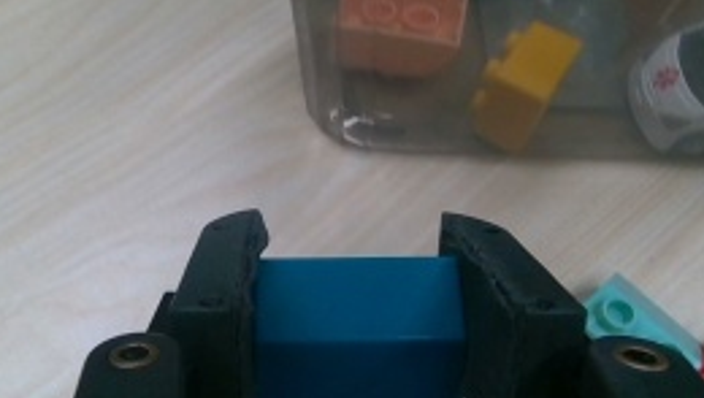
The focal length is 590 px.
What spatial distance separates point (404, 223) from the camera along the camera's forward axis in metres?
0.215

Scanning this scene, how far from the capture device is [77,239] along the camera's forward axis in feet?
0.673

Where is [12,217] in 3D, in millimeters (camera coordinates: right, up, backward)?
(-127, -7, -208)

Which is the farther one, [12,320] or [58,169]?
[58,169]

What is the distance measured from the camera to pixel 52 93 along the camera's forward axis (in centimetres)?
23.8

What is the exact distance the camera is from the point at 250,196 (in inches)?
8.58

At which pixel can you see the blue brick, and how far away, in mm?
(358, 356), 89 mm

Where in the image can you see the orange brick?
(399, 23)

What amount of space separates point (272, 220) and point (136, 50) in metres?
0.105

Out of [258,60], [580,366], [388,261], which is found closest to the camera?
[580,366]

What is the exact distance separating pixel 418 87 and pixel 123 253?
0.129 meters

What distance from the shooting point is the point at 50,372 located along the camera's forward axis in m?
0.181

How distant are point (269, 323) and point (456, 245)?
0.119 ft

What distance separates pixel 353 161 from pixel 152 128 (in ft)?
0.266

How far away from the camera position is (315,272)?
0.330 ft

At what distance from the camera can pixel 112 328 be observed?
0.189 metres

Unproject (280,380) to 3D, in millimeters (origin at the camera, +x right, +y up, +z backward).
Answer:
(-11, -28, -89)

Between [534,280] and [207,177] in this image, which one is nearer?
[534,280]

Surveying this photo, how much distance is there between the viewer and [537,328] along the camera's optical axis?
7.6 cm
